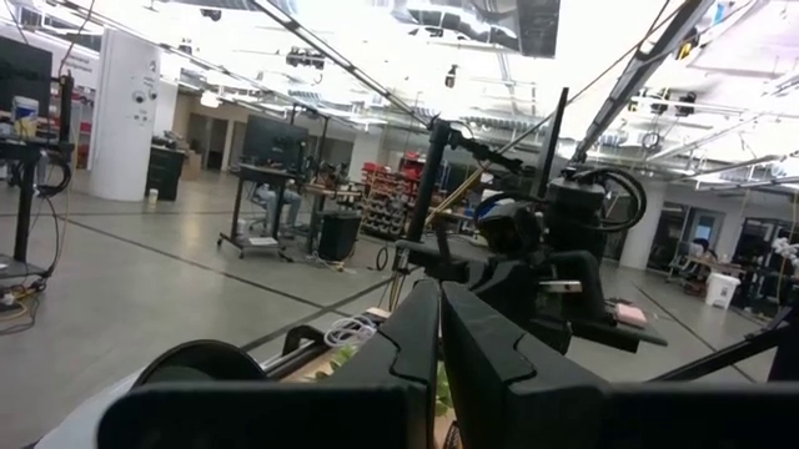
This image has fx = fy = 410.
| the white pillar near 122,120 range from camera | 4.106 m |
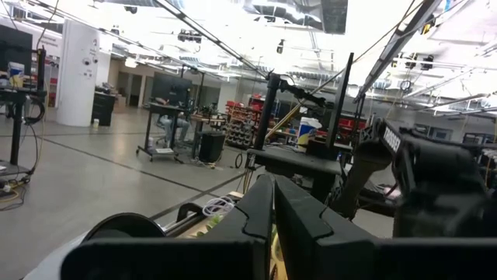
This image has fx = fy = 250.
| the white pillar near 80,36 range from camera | 4.022 m |
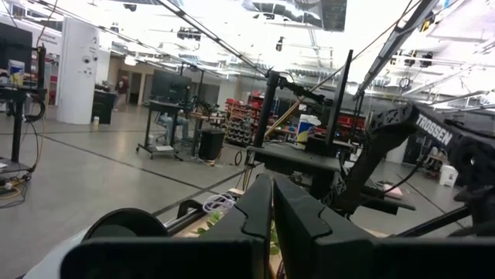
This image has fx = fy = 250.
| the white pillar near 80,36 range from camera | 4.018 m |
